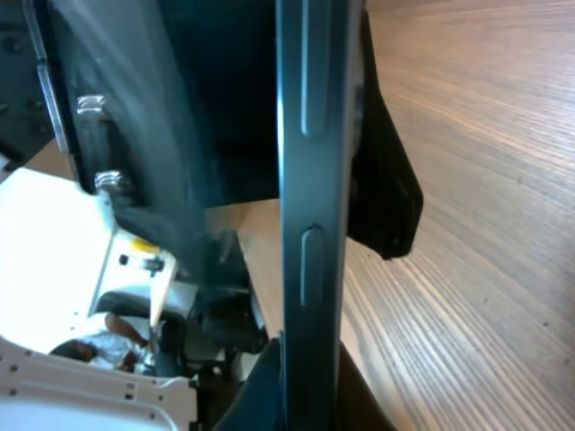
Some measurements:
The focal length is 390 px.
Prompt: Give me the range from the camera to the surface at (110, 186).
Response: Estimated at 0.115 m.

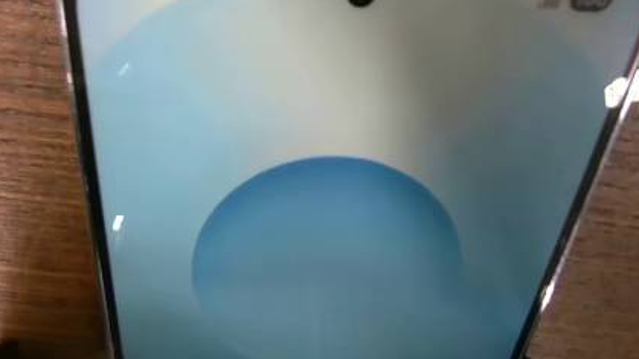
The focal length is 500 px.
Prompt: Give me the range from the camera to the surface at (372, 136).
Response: Estimated at 0.067 m.

